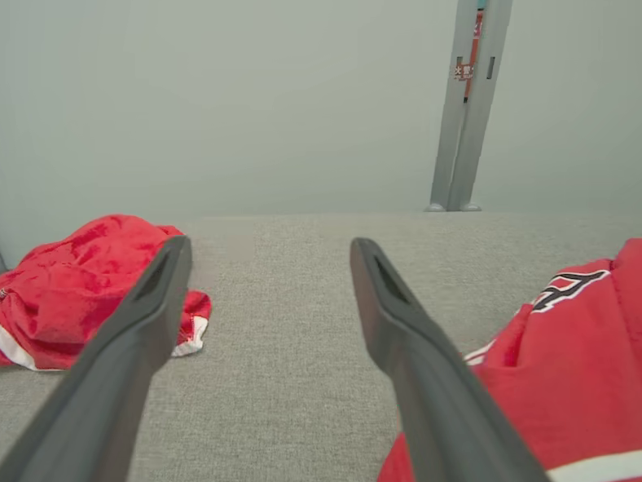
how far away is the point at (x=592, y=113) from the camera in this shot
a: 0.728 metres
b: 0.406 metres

a: 0.728 metres

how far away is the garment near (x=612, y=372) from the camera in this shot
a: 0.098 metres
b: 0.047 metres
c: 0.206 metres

c: 0.206 metres

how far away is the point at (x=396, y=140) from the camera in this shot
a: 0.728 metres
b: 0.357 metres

a: 0.728 metres

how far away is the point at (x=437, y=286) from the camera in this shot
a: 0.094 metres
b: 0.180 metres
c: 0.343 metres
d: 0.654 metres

c: 0.343 metres

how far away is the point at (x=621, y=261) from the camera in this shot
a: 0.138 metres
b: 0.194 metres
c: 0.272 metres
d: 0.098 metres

c: 0.272 metres

